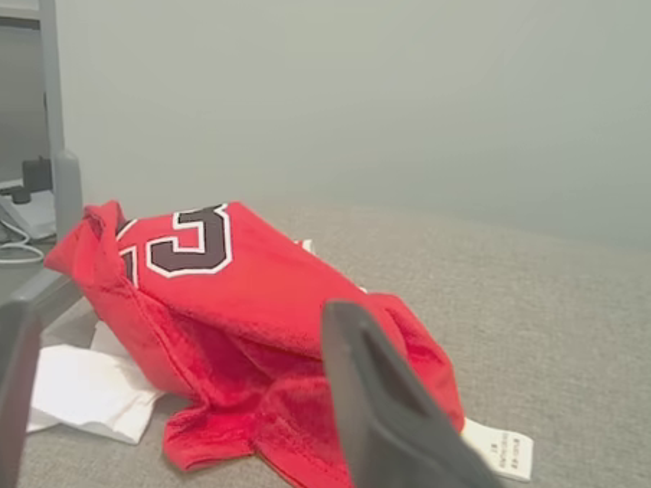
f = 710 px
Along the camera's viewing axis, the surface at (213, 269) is 33 centimetres out.
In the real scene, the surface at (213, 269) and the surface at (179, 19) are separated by 59 centimetres, point to point.
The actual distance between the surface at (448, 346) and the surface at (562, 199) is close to 49 centimetres.
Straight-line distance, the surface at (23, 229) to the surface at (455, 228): 94 centimetres.
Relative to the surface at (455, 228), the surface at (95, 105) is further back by 37 centimetres.
